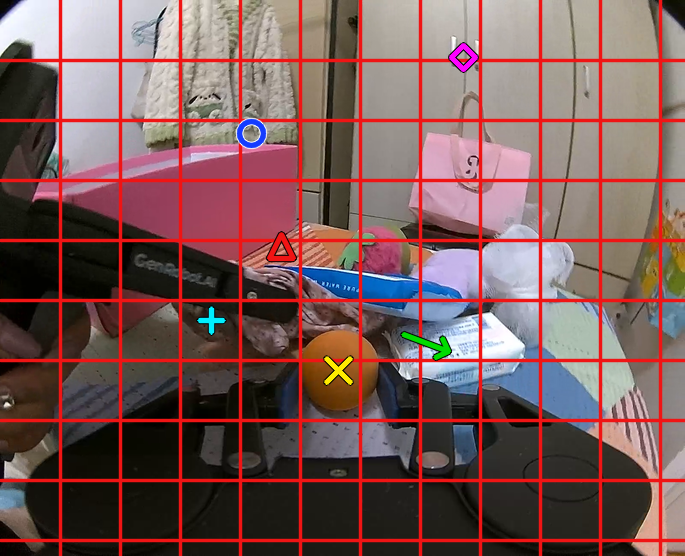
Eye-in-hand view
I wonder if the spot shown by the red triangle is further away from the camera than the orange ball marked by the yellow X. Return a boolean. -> True
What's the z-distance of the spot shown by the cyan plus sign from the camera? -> 158 mm
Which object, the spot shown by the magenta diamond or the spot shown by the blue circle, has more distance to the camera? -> The spot shown by the blue circle
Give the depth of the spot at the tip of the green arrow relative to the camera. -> 174 mm
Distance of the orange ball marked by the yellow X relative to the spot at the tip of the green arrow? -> 78 mm
